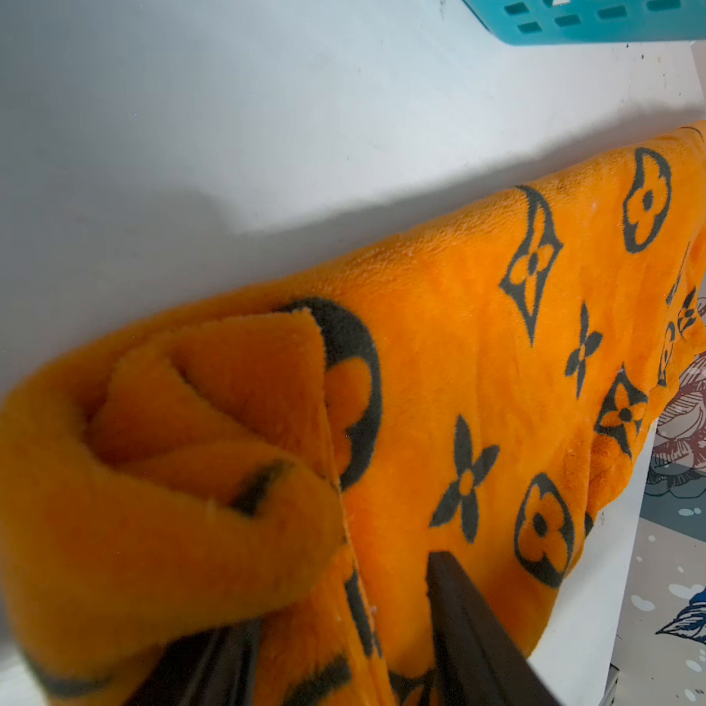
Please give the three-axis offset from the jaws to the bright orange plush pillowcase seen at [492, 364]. Right: 59 millimeters, up: 7 millimeters and forward: 80 millimeters
